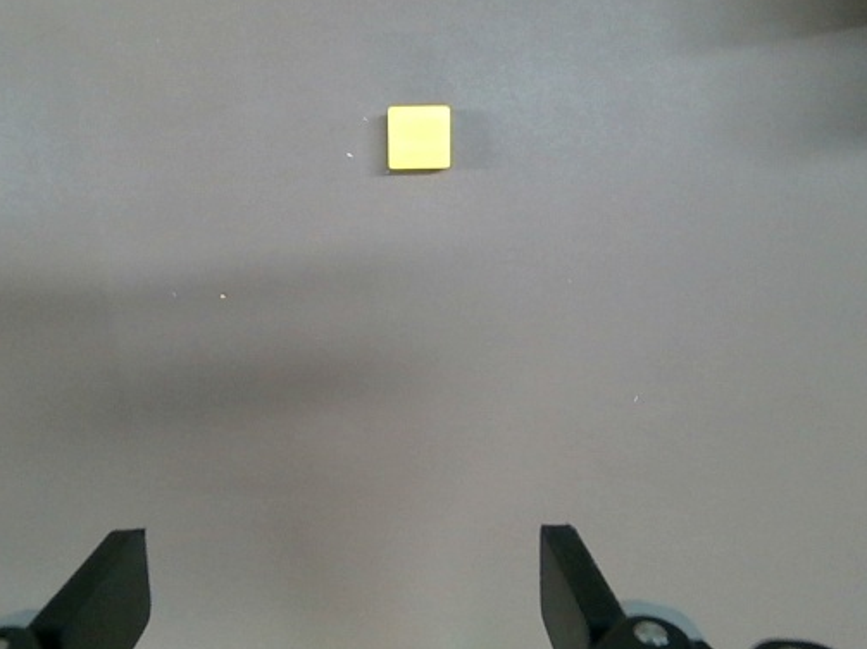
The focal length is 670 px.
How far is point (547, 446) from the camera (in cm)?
62.8
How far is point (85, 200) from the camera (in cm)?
60.3
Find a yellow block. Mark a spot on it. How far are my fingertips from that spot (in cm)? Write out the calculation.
Where the fingertips would meet: pixel (344, 539), depth ≈ 16.4 cm
Yellow block: pixel (416, 126), depth ≈ 53.6 cm
Ahead = object depth - fingertip depth = 53.6 - 16.4 = 37.2 cm
Right of the fingertips ≈ 3.3 cm
Down from the fingertips ≈ -19.7 cm
Total distance = √(ahead² + right² + down²) = √(37.2² + 3.3² + (-19.7)²) = 42.2 cm
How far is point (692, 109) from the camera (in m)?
0.56
